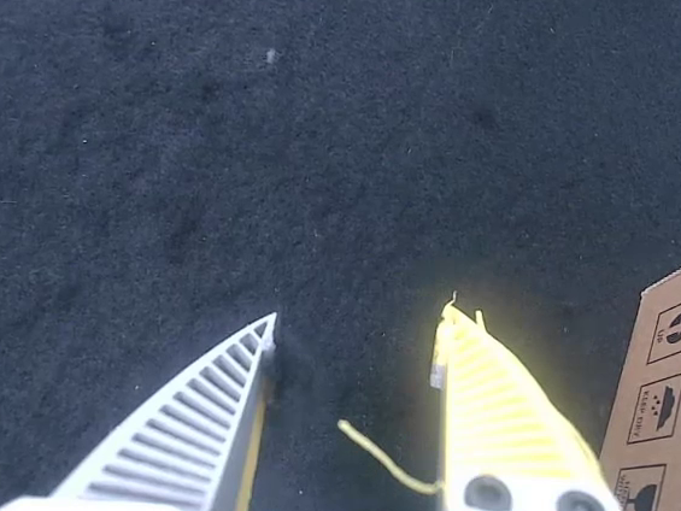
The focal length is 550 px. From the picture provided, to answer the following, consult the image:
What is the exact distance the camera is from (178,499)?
82mm

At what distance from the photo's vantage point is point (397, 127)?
24.0cm

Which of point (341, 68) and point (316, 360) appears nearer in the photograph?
point (316, 360)

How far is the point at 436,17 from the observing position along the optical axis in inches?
10.48

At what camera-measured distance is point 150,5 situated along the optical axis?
243 millimetres

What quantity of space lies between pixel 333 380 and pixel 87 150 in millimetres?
130

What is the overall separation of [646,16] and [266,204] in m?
0.23

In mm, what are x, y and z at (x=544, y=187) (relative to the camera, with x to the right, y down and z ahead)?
(90, -30, 241)

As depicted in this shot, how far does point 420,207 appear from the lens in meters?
0.23

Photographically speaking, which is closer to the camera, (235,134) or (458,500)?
(458,500)

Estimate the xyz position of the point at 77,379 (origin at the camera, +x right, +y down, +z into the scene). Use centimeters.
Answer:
(-8.7, 4.1, 18.2)

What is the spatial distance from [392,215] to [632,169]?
0.390 ft

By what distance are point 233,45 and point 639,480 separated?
226mm

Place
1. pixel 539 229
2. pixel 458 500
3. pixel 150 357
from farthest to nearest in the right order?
pixel 539 229
pixel 150 357
pixel 458 500

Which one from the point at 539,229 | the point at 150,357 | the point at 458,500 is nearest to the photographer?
the point at 458,500

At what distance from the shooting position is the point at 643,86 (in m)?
0.27

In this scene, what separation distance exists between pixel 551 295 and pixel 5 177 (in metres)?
0.22

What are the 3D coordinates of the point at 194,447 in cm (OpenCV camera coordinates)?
(-2.4, 3.2, 9.1)

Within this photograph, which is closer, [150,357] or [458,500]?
[458,500]

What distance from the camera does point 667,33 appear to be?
0.29 m

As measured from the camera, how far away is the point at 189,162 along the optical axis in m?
0.22

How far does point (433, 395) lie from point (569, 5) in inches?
8.56

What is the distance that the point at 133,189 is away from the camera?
0.21 metres
